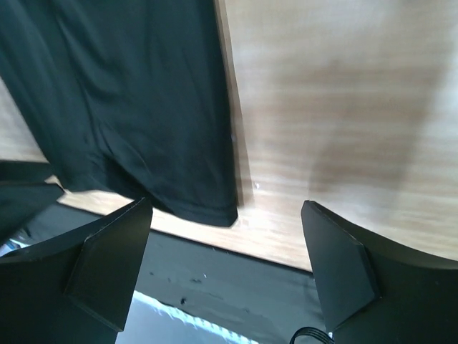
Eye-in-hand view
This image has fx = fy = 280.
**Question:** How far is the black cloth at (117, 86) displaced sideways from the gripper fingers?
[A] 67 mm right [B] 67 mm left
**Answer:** B

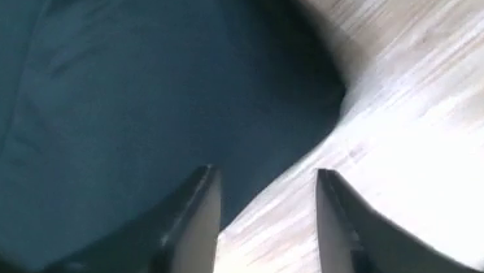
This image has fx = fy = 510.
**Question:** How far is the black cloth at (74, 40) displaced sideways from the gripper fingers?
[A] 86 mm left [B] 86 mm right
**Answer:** A

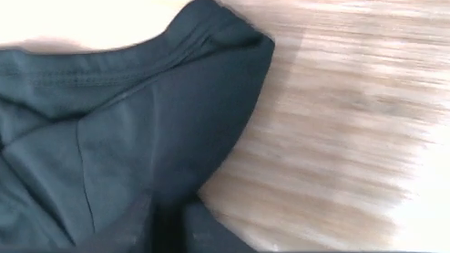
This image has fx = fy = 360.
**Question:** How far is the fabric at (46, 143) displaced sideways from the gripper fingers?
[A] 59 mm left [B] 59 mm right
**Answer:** A

